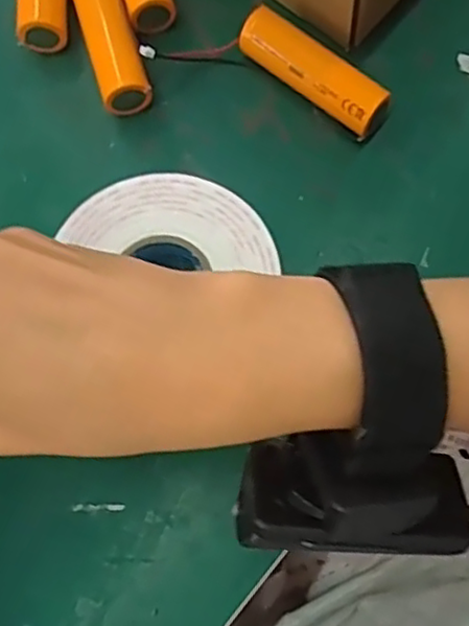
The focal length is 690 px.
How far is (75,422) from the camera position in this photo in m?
0.168

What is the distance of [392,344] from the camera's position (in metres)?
0.171

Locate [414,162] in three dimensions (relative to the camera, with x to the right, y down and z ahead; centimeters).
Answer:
(8.2, -6.8, 31.5)

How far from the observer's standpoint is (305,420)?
17.5cm

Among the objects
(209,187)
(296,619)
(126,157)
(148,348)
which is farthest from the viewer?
(296,619)

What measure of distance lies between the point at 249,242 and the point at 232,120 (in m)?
0.069

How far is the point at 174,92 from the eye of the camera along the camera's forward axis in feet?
1.092

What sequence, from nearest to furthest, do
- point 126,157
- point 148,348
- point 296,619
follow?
point 148,348 → point 126,157 → point 296,619

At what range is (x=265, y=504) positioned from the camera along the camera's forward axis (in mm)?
199

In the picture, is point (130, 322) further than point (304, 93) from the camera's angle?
No

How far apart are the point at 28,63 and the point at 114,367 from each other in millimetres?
229

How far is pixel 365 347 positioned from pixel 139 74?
20.1 centimetres

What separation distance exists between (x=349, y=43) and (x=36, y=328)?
223mm

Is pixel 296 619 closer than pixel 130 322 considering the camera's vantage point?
No

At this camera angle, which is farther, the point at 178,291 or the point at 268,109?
the point at 268,109

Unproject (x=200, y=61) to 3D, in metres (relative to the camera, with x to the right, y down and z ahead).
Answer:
(-0.016, -0.118, 0.335)

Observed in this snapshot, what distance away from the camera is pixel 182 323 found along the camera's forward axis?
173 mm

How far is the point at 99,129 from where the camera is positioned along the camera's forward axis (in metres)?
0.333

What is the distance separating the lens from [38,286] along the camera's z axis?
17.8cm

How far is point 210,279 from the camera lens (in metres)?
0.185

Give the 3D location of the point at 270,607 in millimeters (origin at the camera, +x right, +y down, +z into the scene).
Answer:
(23, 192, 435)

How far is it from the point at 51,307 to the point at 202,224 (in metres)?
0.128

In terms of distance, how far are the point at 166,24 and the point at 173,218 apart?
0.336 ft
